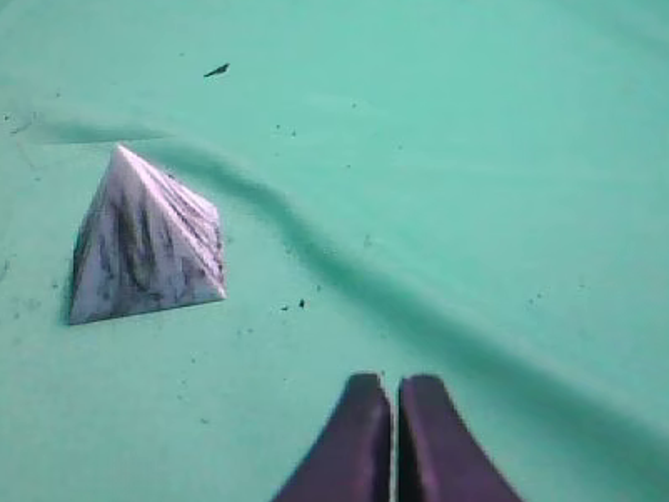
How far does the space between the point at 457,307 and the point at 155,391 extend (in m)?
0.117

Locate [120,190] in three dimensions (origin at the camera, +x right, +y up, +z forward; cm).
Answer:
(-8.3, 2.4, 32.5)

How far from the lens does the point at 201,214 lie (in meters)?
0.361

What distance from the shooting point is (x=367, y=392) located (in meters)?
0.109

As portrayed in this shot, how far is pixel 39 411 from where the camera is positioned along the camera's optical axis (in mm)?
303

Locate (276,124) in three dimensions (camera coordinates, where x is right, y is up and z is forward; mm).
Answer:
(-31, 67, 430)

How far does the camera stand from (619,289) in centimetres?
32.2

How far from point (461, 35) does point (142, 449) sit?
1.036 feet

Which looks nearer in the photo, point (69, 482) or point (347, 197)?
point (69, 482)

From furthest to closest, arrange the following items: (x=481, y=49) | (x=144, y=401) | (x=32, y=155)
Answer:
(x=481, y=49)
(x=32, y=155)
(x=144, y=401)

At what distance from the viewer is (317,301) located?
0.332m

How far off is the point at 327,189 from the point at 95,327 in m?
0.120

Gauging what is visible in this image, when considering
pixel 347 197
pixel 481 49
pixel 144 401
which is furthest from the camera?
pixel 481 49

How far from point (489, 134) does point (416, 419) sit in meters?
0.325

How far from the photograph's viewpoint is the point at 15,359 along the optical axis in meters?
0.322

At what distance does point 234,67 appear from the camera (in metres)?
0.479

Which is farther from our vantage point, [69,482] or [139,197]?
[139,197]

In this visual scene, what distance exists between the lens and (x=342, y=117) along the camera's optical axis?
0.431 meters

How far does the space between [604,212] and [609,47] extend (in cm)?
15.4

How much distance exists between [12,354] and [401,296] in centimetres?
14.9

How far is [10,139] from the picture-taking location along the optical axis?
435 millimetres

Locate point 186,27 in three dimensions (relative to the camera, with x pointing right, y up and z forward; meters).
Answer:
(-0.094, 0.143, 0.522)

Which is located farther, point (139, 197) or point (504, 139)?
point (504, 139)
